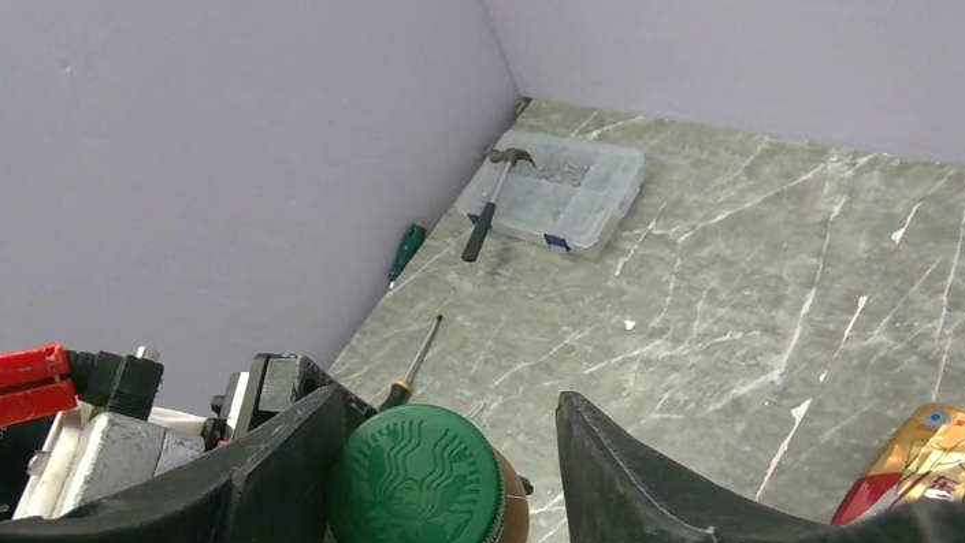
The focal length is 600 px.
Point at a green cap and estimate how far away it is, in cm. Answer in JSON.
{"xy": [418, 479], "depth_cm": 12.5}
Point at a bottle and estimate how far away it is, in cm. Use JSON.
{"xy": [953, 457], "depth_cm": 39.3}
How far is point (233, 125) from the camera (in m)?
0.609
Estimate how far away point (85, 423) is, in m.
0.129
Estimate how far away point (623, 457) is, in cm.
9.6
